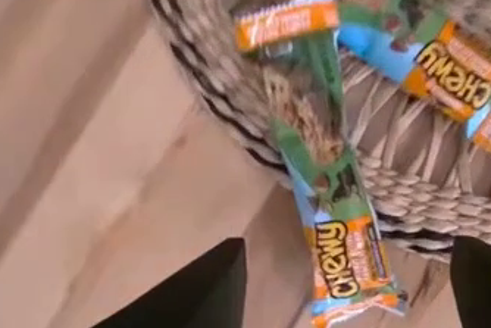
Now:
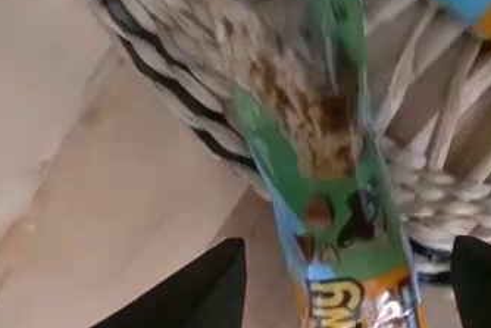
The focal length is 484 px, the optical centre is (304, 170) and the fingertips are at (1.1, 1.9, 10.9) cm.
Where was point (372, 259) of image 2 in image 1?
[351, 209]
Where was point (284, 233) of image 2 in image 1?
[300, 201]
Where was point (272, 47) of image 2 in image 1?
[296, 96]
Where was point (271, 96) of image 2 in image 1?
[295, 121]
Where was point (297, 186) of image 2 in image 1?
[309, 169]
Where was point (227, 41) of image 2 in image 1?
[272, 93]
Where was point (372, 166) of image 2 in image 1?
[349, 158]
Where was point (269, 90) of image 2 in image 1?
[294, 118]
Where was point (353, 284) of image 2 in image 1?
[341, 224]
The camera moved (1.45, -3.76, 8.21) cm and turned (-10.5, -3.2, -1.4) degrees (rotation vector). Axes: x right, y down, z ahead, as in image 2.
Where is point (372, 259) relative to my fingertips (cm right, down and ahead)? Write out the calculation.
Match in image 1: (351, 209)
Lens distortion: small
Without the rotation = (351, 209) rotated by (10.5, 3.2, 1.4) degrees = (379, 121)
Parallax in y = 121 - 259 = -138 px
Pixels from centre = 121 - 170 = -49 px
Depth = (focal length * move down - pixels from centre * move ahead) / parallax = (484 * (-3.76) - (-49) * 8.21) / (-138) = (-1819.84 - (-402.29)) / (-138) = -1417.55 / (-138) = 10.3 cm
Right of the camera = (x - centre x) * depth / focal length = (372 - 304) * 10.3 / 484 = 1.4 cm
Down from the camera = (y - centre y) * depth / focal length = (259 - 170) * 10.3 / 484 = 1.9 cm
Offset = (right, down, depth) - fingertips = (1.4, 1.9, 10.3) - (1.1, 1.9, 10.9) = (0.3, 0.0, -0.6) cm
If I closed now, would that point be between the fingertips? yes
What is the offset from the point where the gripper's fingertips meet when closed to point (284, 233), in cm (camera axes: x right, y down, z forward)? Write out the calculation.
Match in image 1: (300, 201)
Lens distortion: small
Without the rotation = (300, 201) rotated by (10.5, 3.2, 1.4) degrees = (328, 112)
Parallax in y = 112 - 233 = -121 px
Pixels from centre = 112 - 170 = -58 px
Depth = (focal length * move down - pixels from centre * move ahead) / parallax = (484 * (-3.76) - (-58) * 8.21) / (-121) = (-1819.84 - (-476.18)) / (-121) = -1343.66 / (-121) = 11.1 cm
Right of the camera = (x - centre x) * depth / focal length = (284 - 304) * 11.1 / 484 = -0.5 cm
Down from the camera = (y - centre y) * depth / focal length = (233 - 170) * 11.1 / 484 = 1.4 cm
Offset = (right, down, depth) - fingertips = (-0.5, 1.4, 11.1) - (1.1, 1.9, 10.9) = (-1.6, -0.5, 0.2) cm
If I closed now, would that point be between the fingertips? yes
